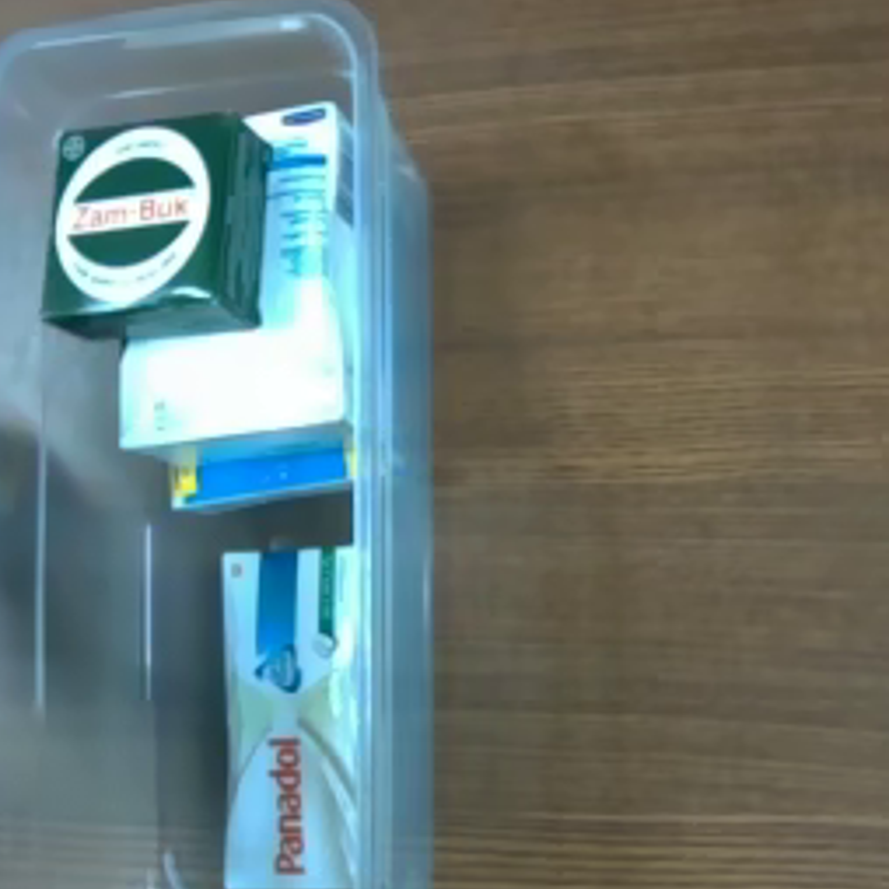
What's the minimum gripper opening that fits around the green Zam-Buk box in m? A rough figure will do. 0.07 meters
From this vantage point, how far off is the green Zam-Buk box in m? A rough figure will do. 0.34 meters
